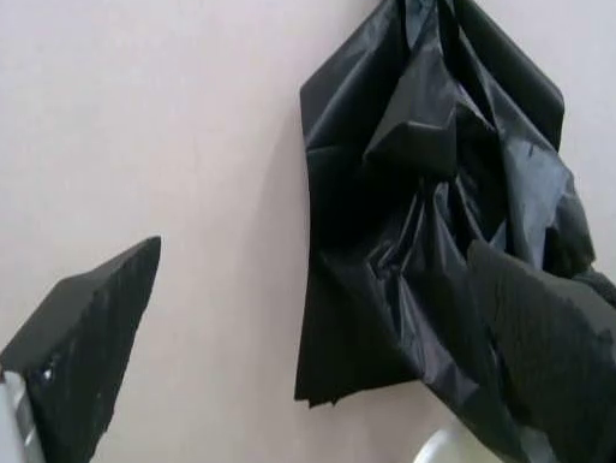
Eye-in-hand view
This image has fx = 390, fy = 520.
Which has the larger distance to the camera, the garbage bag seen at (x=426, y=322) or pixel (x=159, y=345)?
Pixel (x=159, y=345)
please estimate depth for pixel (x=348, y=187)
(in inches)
16.5in
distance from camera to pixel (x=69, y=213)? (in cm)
43.4cm
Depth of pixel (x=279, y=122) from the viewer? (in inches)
18.2in
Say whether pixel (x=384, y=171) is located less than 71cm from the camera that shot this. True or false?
True
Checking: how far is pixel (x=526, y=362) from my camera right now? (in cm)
9.8cm
